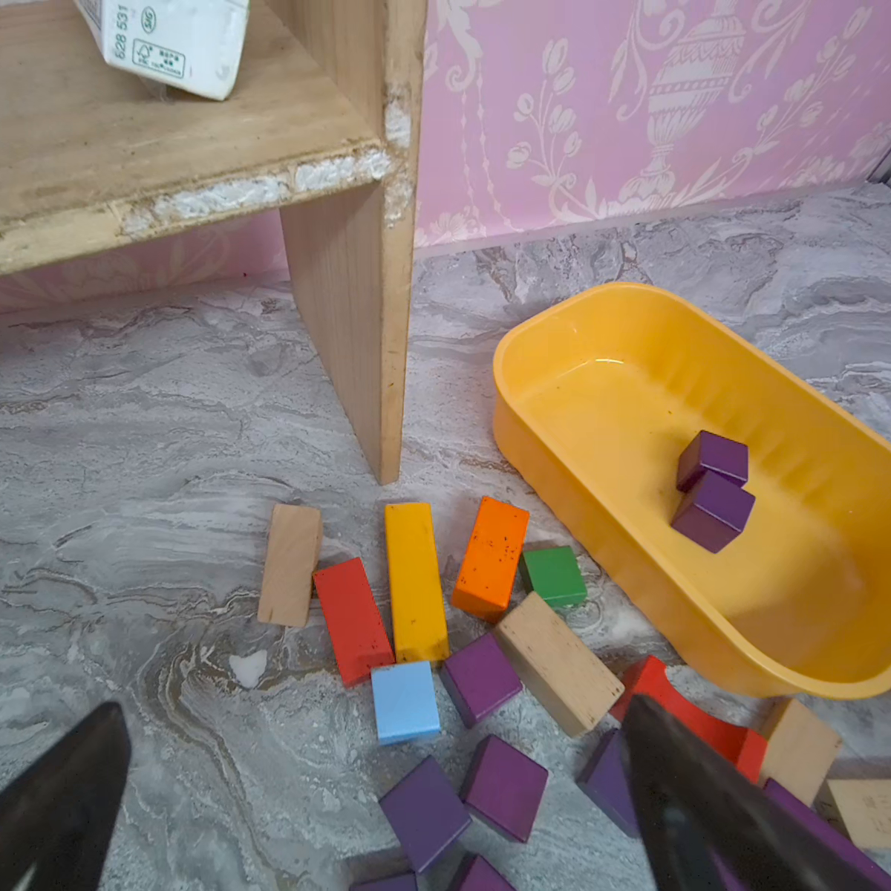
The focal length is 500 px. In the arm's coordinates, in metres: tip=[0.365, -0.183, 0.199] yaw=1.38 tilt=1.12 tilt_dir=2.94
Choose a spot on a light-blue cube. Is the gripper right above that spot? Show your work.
Light-blue cube: pixel (404, 691)
Going straight down, the gripper lands at: (367, 794)
Error right in the image ≈ 0.017 m
Error up in the image ≈ 0.038 m
Image right, in the arm's axes = (cos(yaw), sin(yaw)) = (cos(1.38), sin(1.38)) = (0.190, 0.982)
Image up, in the arm's axes = (-sin(yaw), cos(yaw)) = (-0.982, 0.190)
Move = error right * image right + error up * image up = 0.017 * (0.190, 0.982) + 0.038 * (-0.982, 0.190) = (-0.034, 0.024) m
Goal = tip + move = (0.365, -0.183) + (-0.034, 0.024) = (0.331, -0.159) m
Distance to move = sqrt((-0.034)^2 + 0.024^2) = 0.042 m
Lined up (within 0.02 m)? 0.042 >= 0.02, so no
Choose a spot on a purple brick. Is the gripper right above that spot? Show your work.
Purple brick: pixel (478, 676)
Going straight down, the gripper lands at: (367, 794)
Error right in the image ≈ 0.055 m
Error up in the image ≈ 0.044 m
Image right, in the arm's axes = (cos(yaw), sin(yaw)) = (cos(1.38), sin(1.38)) = (0.190, 0.982)
Image up, in the arm's axes = (-sin(yaw), cos(yaw)) = (-0.982, 0.190)
Move = error right * image right + error up * image up = 0.055 * (0.190, 0.982) + 0.044 * (-0.982, 0.190) = (-0.033, 0.062) m
Goal = tip + move = (0.365, -0.183) + (-0.033, 0.062) = (0.332, -0.121) m
Distance to move = sqrt((-0.033)^2 + 0.062^2) = 0.070 m
Lined up (within 0.02 m)? 0.070 >= 0.02, so no
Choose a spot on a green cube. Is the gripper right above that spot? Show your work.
Green cube: pixel (552, 577)
Going straight down, the gripper lands at: (367, 794)
Error right in the image ≈ 0.106 m
Error up in the image ≈ 0.098 m
Image right, in the arm's axes = (cos(yaw), sin(yaw)) = (cos(1.38), sin(1.38)) = (0.190, 0.982)
Image up, in the arm's axes = (-sin(yaw), cos(yaw)) = (-0.982, 0.190)
Move = error right * image right + error up * image up = 0.106 * (0.190, 0.982) + 0.098 * (-0.982, 0.190) = (-0.076, 0.123) m
Goal = tip + move = (0.365, -0.183) + (-0.076, 0.123) = (0.289, -0.060) m
Distance to move = sqrt((-0.076)^2 + 0.123^2) = 0.145 m
Lined up (within 0.02 m)? 0.145 >= 0.02, so no
